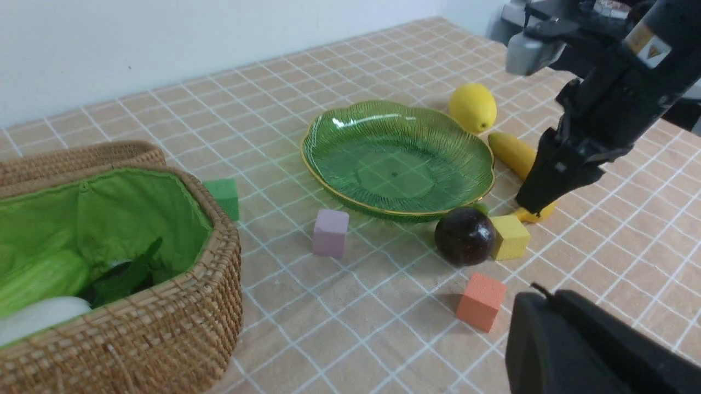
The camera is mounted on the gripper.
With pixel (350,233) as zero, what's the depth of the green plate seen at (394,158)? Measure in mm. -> 112 millimetres
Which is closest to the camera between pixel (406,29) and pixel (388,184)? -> Pixel (388,184)
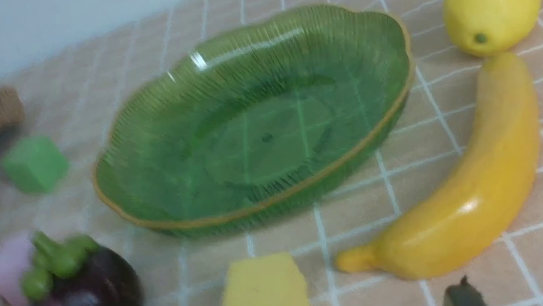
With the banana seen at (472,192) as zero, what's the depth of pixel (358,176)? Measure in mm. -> 95 millimetres
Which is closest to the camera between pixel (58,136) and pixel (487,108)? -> Pixel (487,108)
